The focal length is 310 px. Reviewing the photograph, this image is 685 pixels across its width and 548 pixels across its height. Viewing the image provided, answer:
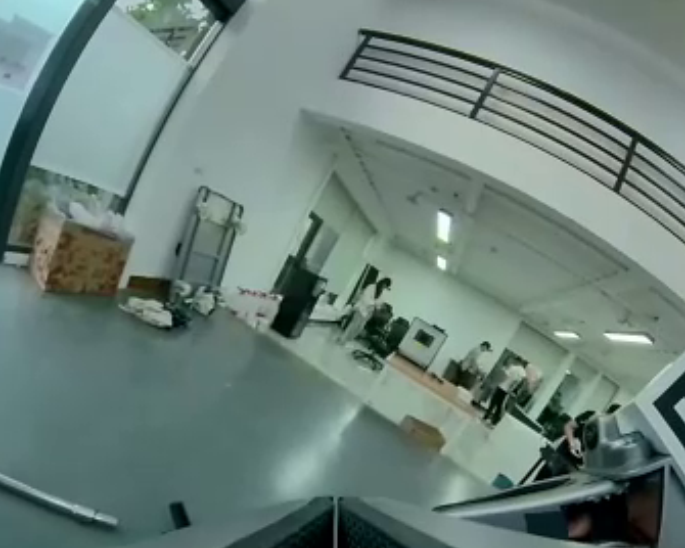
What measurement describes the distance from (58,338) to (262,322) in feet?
7.465

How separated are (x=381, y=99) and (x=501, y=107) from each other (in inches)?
46.27

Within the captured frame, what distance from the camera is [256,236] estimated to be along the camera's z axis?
3.725 meters

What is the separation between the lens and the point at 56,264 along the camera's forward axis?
1.578 m

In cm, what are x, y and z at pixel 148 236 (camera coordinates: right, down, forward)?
(-163.3, -38.3, 241.6)

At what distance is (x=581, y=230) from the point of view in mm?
2402

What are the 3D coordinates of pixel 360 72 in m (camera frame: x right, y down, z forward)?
(0.215, -2.262, 3.326)

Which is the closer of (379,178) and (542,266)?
(542,266)

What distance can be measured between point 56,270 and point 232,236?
1.766m

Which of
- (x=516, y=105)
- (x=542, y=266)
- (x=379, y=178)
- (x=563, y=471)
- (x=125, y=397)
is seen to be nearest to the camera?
(x=125, y=397)

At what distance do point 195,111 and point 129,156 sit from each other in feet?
2.072

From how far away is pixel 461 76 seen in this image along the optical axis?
2.994 metres

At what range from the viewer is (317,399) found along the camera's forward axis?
224.2 cm

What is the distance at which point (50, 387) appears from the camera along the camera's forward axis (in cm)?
90.0

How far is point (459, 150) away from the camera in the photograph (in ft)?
8.989

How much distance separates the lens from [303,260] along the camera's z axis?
550.2 centimetres

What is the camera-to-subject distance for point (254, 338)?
9.561ft

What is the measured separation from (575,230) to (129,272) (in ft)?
12.797

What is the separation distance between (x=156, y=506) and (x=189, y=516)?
0.374 feet

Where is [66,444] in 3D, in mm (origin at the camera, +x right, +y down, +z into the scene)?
(-945, 526, 716)

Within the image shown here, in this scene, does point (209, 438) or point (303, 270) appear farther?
point (303, 270)

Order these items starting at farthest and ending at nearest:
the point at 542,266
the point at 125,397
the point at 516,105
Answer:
the point at 542,266, the point at 516,105, the point at 125,397

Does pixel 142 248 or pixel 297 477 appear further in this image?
pixel 142 248
